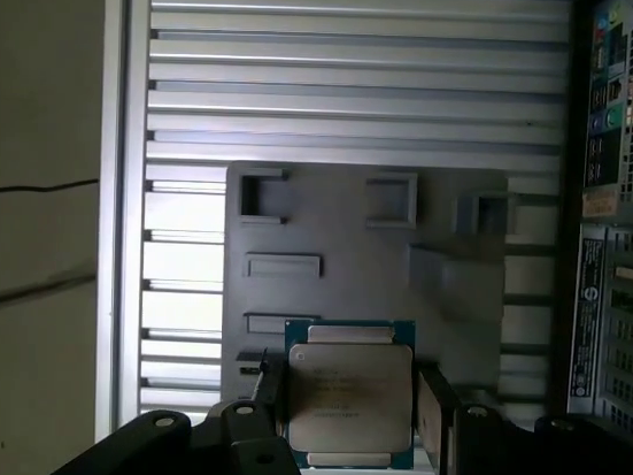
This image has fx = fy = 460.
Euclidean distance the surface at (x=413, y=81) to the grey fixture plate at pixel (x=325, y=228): 13.3 cm
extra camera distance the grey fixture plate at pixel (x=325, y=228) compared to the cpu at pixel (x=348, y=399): 19.5 cm
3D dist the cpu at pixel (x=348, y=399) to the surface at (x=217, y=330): 22.7 cm
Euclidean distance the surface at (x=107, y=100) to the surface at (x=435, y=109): 25.8 cm
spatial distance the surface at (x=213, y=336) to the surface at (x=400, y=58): 26.4 cm
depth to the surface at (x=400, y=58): 35.2 cm
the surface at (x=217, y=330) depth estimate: 36.3 cm
